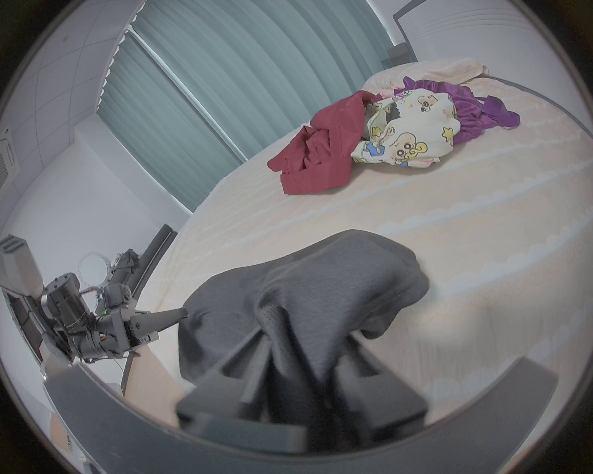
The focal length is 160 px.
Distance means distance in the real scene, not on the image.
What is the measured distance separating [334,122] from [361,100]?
6.6 cm

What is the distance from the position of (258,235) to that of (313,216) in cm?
12.6

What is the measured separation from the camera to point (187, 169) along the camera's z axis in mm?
1828

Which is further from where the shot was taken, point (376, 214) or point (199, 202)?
point (199, 202)

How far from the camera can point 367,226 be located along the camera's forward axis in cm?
17.9

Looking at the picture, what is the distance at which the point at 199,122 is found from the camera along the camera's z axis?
133.5 cm

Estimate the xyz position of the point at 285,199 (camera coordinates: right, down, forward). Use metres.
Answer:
(-0.023, -0.083, 0.346)

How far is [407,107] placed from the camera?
19.8 cm

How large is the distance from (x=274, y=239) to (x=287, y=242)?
1.36 inches

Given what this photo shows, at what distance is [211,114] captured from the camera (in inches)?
49.81

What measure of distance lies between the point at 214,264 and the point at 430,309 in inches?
15.55

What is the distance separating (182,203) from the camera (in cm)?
233.8

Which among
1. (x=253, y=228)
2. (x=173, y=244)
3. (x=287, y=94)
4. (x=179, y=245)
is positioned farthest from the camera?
(x=287, y=94)

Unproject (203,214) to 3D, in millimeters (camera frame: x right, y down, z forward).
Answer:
(-568, -143, 891)

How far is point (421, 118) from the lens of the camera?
0.146m

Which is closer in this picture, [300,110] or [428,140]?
[428,140]

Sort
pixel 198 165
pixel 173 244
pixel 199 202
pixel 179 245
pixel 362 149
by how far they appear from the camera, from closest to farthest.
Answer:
1. pixel 362 149
2. pixel 179 245
3. pixel 173 244
4. pixel 198 165
5. pixel 199 202

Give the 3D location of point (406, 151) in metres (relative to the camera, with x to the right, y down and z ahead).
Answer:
(0.141, -0.110, 0.164)

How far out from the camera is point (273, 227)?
30.1cm

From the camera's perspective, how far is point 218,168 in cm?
180.0

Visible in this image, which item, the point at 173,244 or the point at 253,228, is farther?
the point at 173,244

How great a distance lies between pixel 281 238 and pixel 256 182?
0.428 metres

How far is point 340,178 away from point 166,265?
93.3 centimetres
